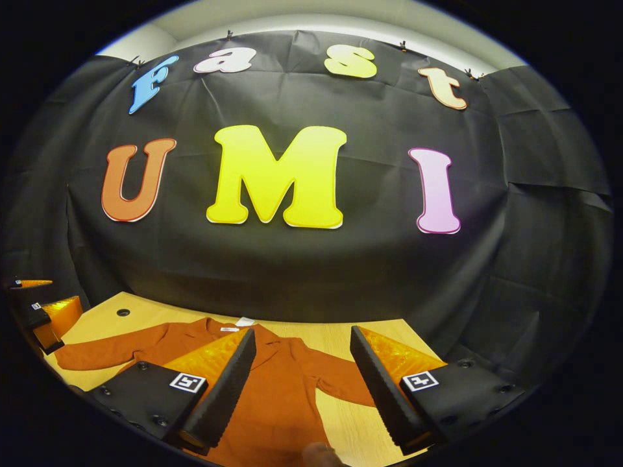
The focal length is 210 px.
The garment at pixel [278, 390] lies at a distance from the point at [358, 198] of about 561mm.
The z-distance from the camera to the point at [348, 298] is 608mm.
From the lens, the garment at pixel [278, 390] is about 300mm away.
